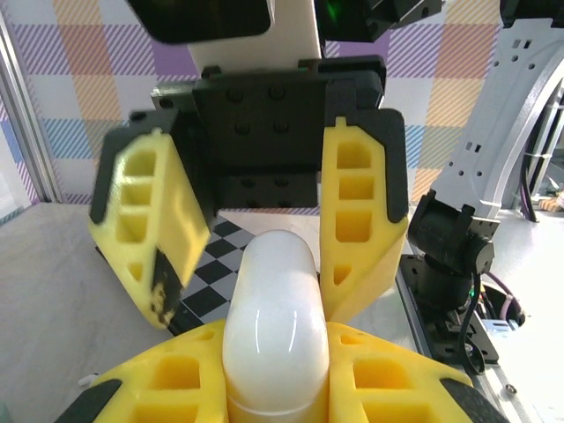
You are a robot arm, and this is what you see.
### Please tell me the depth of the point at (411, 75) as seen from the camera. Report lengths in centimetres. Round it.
63 centimetres.

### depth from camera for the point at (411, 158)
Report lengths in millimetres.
701 millimetres.

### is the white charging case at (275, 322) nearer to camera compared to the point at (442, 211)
Yes.

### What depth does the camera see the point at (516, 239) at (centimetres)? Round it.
61 centimetres.

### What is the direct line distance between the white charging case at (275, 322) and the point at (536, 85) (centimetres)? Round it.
39 centimetres.

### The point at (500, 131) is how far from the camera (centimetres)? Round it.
35 centimetres.

